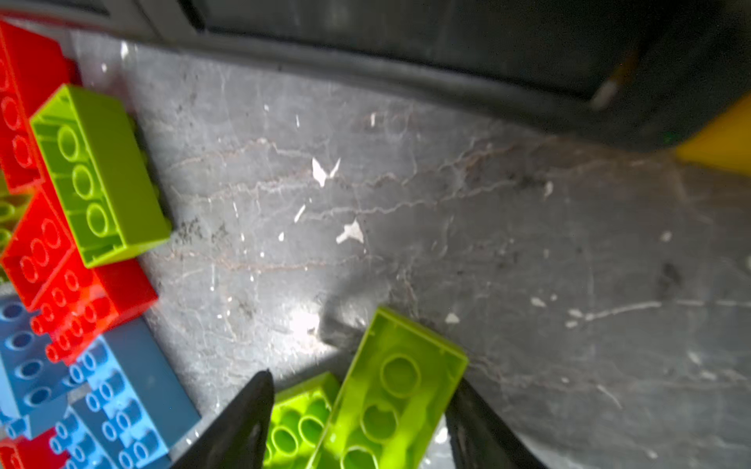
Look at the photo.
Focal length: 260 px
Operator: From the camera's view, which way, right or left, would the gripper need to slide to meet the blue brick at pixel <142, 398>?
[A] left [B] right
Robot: [A]
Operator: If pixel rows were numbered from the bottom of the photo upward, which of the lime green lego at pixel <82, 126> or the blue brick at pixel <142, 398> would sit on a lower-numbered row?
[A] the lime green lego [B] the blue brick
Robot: [B]
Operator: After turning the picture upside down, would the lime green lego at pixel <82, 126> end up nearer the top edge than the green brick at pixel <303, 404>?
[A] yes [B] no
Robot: [B]
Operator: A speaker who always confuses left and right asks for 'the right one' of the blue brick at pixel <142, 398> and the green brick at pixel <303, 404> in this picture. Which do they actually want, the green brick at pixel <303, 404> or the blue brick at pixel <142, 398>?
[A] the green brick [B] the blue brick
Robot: [B]
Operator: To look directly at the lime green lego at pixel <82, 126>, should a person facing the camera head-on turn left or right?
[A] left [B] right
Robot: [B]
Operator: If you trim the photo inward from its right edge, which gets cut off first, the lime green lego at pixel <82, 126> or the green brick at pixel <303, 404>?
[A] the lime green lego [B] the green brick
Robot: [B]
